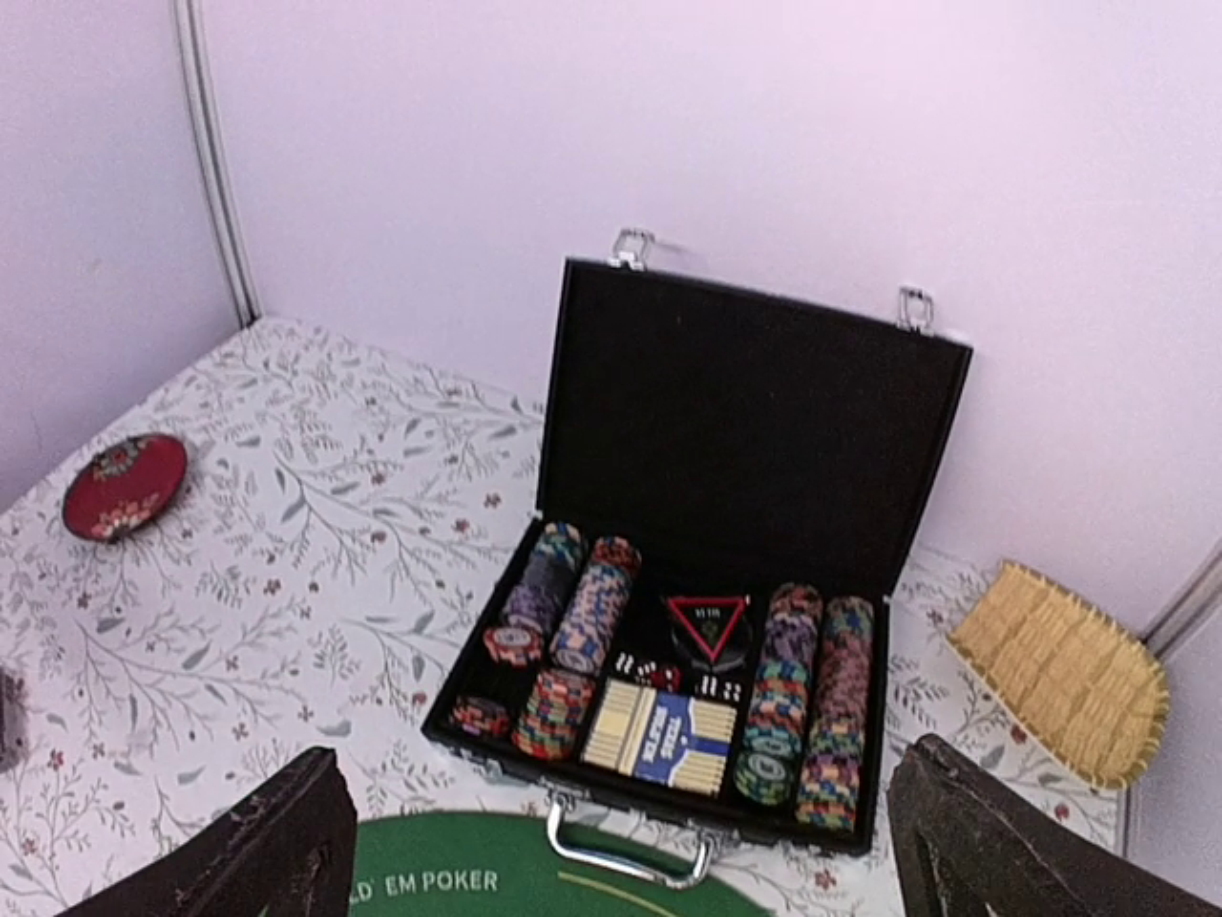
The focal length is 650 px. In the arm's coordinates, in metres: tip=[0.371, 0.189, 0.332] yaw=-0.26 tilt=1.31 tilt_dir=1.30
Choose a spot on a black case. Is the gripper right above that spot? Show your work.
Black case: at (749, 434)
Going straight down, the gripper lands: below the image
Offset right in the image ≈ 0.104 m
Offset up in the image ≈ 0.326 m
Image right, in the arm's axes = (cos(yaw), sin(yaw)) = (cos(-0.26), sin(-0.26)) = (0.966, -0.257)
Image up, in the arm's axes = (-sin(yaw), cos(yaw)) = (0.257, 0.966)
Move = offset right × image right + offset up × image up = 0.104 × (0.966, -0.257) + 0.326 × (0.257, 0.966) = (0.184, 0.288) m
Target = tip + move = (0.371, 0.189) + (0.184, 0.288) = (0.555, 0.477) m
Length of the move = √(0.184² + 0.288²) = 0.342 m
Lined up (within 0.02 m)? 0.342 ≥ 0.02, so no
